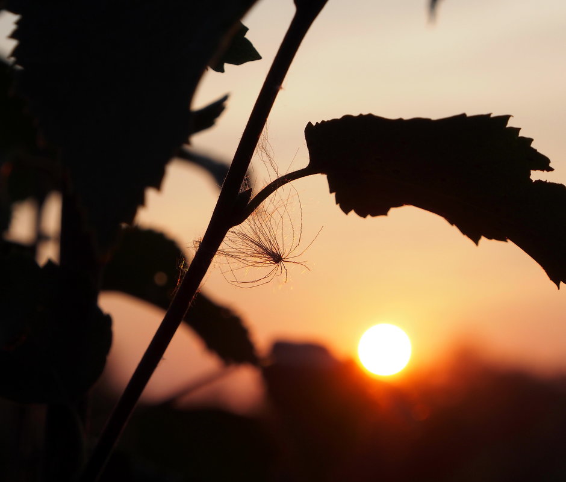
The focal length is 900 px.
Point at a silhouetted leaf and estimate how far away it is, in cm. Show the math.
Position in the image: (158, 285)
Edge pixels: (118, 244), (256, 361)
Size in the image = √((256 - 118)² + (361 - 244)²) = 181 px
Real size ≈ 4.5 cm
Distance = focal length × real size / size in the image = 900 × 4.5 / 181 = 22.4 cm
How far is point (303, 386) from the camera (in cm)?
28.7
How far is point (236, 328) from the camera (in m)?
0.242
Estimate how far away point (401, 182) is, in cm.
14.8
